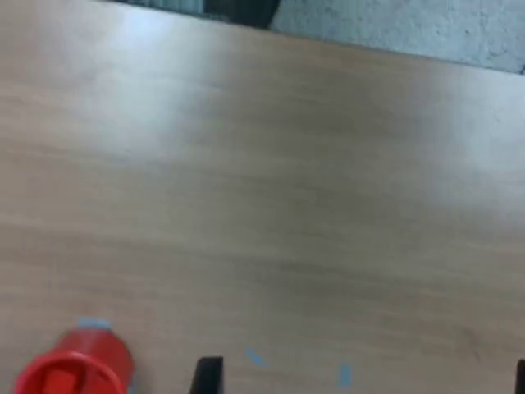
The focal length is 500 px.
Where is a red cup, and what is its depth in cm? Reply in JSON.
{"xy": [90, 361], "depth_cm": 42.8}
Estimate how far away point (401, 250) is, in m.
0.506
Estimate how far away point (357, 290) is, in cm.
50.7
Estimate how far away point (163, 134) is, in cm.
46.9
